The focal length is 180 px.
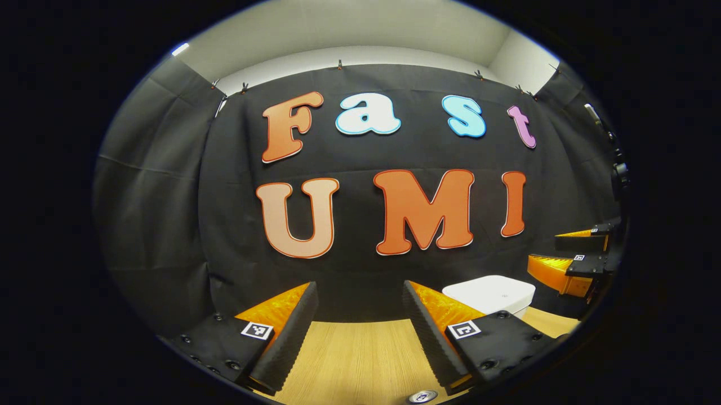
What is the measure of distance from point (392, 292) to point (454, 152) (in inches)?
22.80

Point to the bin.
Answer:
(489, 294)

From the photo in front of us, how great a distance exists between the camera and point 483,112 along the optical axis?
479 mm

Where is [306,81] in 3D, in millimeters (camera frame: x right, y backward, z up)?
(-238, -591, 630)

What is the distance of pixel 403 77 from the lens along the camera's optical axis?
540mm

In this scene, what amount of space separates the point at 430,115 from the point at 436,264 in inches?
23.63

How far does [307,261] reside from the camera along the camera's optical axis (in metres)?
0.559

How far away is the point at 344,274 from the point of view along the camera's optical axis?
0.552 meters

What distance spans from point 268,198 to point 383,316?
0.636m

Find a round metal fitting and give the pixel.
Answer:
(421, 397)

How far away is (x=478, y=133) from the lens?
485 millimetres

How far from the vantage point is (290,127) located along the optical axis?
58.9 centimetres

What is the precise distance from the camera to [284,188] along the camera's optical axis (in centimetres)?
57.8

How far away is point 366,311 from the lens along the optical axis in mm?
544

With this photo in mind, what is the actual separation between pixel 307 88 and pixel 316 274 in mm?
838

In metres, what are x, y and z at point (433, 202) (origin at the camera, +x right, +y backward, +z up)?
(0.232, -0.536, 0.014)
